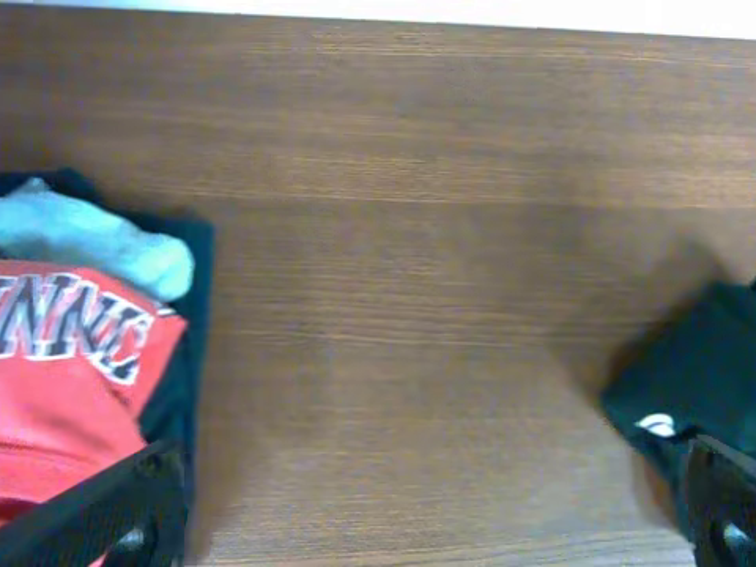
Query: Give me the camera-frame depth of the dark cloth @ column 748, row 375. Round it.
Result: 32 cm.
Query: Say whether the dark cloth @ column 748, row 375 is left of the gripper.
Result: No.
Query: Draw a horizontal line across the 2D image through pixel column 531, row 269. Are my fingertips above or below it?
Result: Below.
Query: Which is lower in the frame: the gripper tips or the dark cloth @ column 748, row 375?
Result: The gripper tips.
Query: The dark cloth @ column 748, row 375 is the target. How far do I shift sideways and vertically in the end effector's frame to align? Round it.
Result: 20 cm right, 12 cm down.
